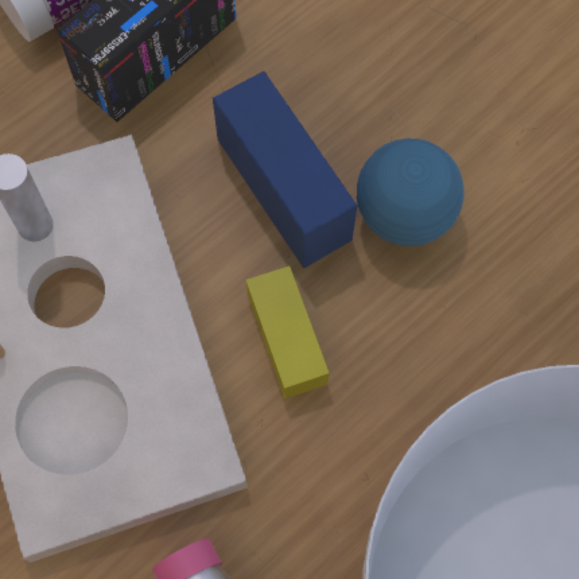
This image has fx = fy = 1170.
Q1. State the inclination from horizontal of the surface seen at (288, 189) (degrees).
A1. 0

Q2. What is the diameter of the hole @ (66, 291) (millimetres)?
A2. 39

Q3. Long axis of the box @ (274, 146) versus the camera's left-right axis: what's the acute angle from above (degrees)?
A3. 58

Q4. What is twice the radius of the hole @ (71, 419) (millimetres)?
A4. 55

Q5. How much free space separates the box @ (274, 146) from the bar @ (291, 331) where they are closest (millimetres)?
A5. 10

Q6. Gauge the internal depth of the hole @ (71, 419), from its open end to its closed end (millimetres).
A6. 9

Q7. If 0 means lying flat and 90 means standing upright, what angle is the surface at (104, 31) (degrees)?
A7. 0

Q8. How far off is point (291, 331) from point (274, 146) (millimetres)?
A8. 95

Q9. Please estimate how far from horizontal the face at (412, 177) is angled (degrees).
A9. 9

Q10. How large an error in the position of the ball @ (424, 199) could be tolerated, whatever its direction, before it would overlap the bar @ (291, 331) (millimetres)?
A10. 46

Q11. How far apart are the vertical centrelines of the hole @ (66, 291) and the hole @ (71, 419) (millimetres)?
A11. 67

